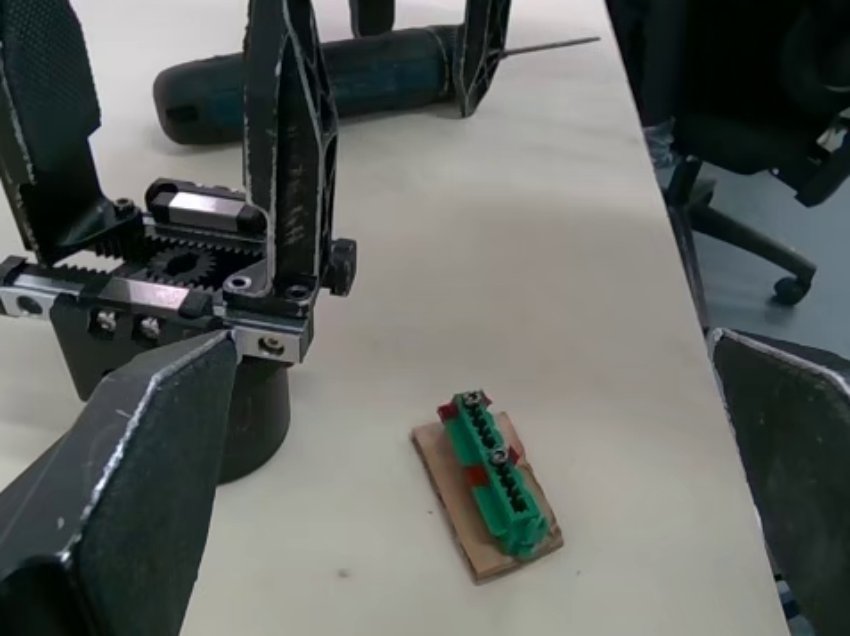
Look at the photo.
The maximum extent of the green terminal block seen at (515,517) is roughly 4.8 centimeters.
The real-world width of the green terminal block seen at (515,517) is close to 1.3 centimeters.
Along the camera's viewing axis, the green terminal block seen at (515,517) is 17.6 centimeters out.
